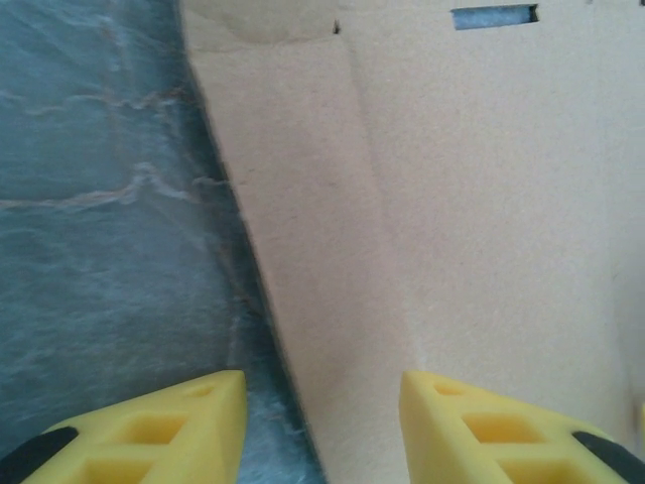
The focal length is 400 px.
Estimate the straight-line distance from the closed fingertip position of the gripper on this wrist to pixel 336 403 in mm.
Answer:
21

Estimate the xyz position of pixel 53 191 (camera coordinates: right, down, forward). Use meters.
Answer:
(-0.048, -0.009, 0.072)

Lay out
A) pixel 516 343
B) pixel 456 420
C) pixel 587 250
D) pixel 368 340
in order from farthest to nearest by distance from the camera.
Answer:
pixel 587 250 → pixel 516 343 → pixel 368 340 → pixel 456 420

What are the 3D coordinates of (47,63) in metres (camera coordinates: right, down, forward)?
(-0.049, -0.032, 0.071)

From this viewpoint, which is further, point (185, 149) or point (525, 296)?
point (525, 296)

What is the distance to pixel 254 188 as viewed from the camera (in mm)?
94

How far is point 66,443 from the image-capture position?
61 mm

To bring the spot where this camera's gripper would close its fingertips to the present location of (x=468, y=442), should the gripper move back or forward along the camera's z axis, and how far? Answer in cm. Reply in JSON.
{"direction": "back", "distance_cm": 3.3}

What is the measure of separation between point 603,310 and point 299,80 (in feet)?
0.689

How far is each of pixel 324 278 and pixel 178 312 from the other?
0.127ft

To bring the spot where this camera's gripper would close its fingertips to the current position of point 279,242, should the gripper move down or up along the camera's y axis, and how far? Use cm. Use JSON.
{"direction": "up", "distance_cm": 3.5}

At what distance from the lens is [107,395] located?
3.08 inches

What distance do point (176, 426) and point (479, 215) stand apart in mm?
121

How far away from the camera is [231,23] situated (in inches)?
3.54

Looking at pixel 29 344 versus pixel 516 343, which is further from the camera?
pixel 516 343

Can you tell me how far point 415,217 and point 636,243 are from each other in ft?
0.638

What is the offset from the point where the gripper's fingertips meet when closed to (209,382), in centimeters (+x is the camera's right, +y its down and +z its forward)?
(-2.4, -0.5, -1.0)

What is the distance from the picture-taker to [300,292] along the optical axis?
4.05 inches

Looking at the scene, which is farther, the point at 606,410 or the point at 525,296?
the point at 606,410

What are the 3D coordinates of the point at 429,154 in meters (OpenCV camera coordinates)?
(0.037, -0.029, 0.130)

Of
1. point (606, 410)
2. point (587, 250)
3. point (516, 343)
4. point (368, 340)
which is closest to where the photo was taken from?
point (368, 340)

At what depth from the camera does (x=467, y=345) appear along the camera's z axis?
0.145 m

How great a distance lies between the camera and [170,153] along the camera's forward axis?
0.083 metres

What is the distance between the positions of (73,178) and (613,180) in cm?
25.1

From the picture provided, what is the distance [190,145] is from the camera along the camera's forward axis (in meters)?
0.086

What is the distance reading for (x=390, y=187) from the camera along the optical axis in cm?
12.0
